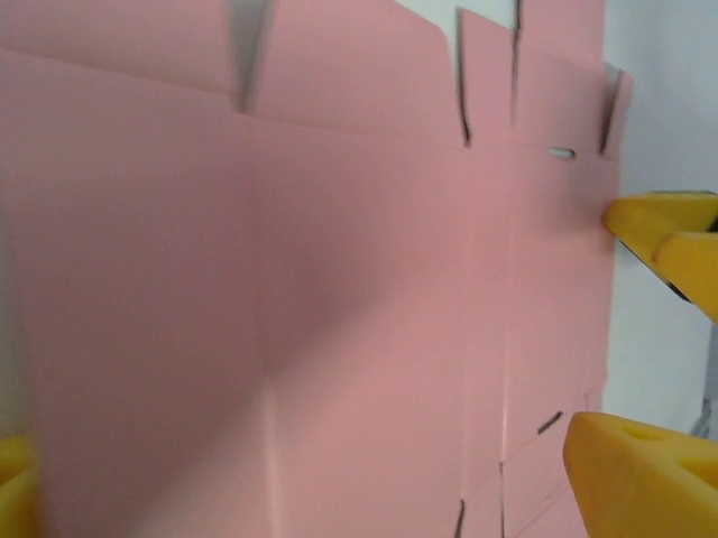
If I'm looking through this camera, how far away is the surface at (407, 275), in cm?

15.3 cm.

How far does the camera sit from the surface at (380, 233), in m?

0.141 m.

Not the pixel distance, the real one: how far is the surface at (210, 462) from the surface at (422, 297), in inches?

3.5 in.

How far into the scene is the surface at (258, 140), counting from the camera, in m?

0.108 m.

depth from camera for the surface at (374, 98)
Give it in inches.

5.3 in.

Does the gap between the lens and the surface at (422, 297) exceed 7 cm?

Yes.

